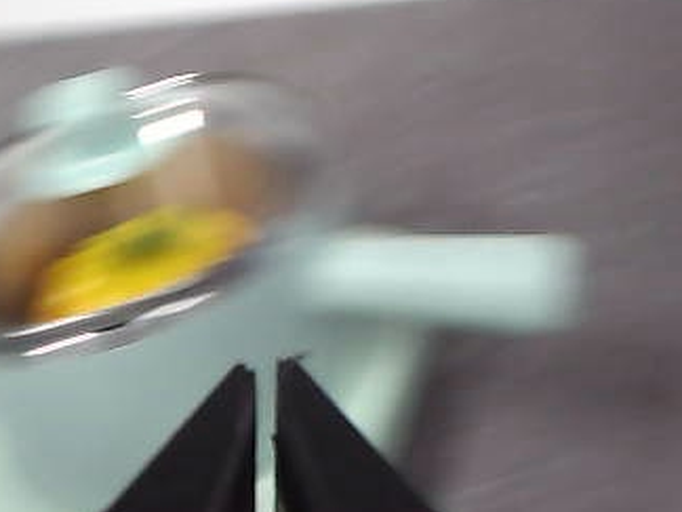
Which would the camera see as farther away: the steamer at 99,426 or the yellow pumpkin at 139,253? yellow pumpkin
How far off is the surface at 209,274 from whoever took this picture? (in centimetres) 29.8
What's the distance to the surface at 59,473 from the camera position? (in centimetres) 33.1
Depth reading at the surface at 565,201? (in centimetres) 52.1
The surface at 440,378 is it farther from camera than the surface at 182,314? Yes
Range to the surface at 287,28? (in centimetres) 77.8
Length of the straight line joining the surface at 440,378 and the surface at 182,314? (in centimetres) 17.6
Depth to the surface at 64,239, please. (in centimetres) 40.1
